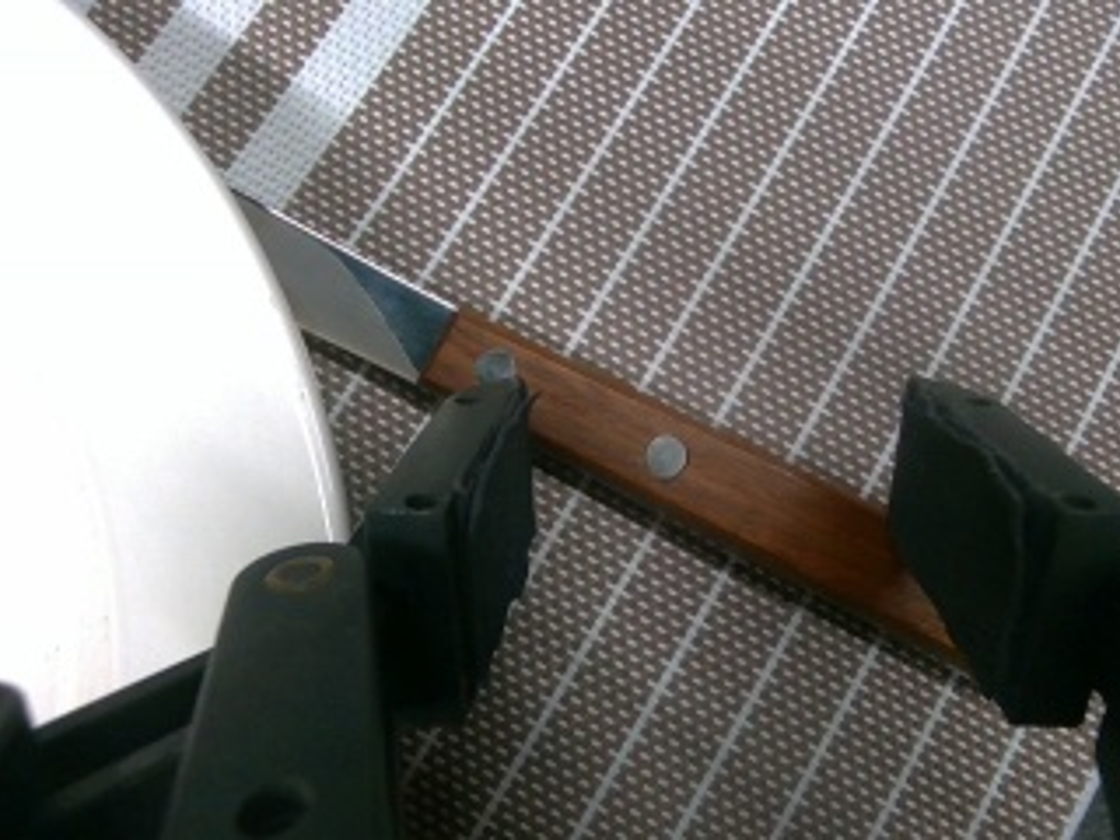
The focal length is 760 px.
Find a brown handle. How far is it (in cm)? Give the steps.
Pixel: (792, 519)
Edges: (688, 523), (733, 436)
Span in the image = √((733 - 688)² + (523 - 436)²) = 98 px
Actual span ≈ 1.4 cm
Distance = focal length · actual span / span in the image = 760 · 1.4 / 98 = 10.9 cm
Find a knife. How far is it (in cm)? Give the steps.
Pixel: (687, 467)
Edges: (577, 467), (621, 383)
Span in the image = √((621 - 577)² + (467 - 383)²) = 95 px
Actual span ≈ 1.4 cm
Distance = focal length · actual span / span in the image = 760 · 1.4 / 95 = 11.2 cm
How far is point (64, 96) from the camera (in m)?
0.084
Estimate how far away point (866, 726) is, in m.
0.116
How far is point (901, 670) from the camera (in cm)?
11.7
